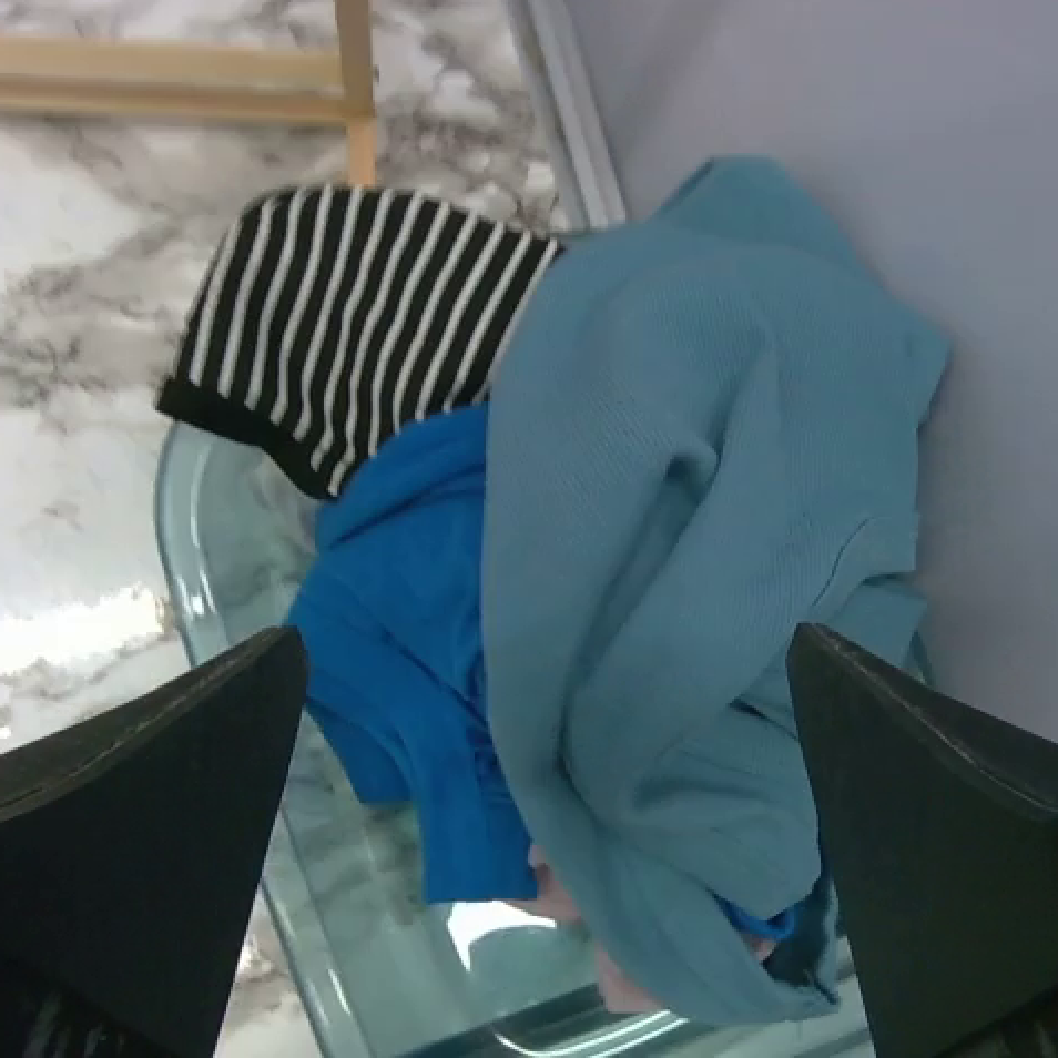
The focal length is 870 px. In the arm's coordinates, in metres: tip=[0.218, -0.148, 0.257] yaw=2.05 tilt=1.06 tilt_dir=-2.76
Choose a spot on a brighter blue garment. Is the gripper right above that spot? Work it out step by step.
Brighter blue garment: pixel (407, 637)
Going straight down, the gripper lands at: (498, 660)
Offset right in the picture ≈ -0.026 m
Offset up in the picture ≈ 0.010 m
Picture right, in the arm's axes = (cos(yaw), sin(yaw)) = (cos(2.05), sin(2.05)) = (-0.461, 0.887)
Picture up, in the arm's axes = (-sin(yaw), cos(yaw)) = (-0.887, -0.461)
Move = offset right × picture right + offset up × picture up = -0.026 × (-0.461, 0.887) + 0.010 × (-0.887, -0.461) = (0.003, -0.028) m
New position = tip + move = (0.218, -0.148) + (0.003, -0.028) = (0.221, -0.176) m
Distance to move = √(0.003² + (-0.028)²) = 0.028 m
Lined up (within 0.02 m)? 0.028 ≥ 0.02, so no
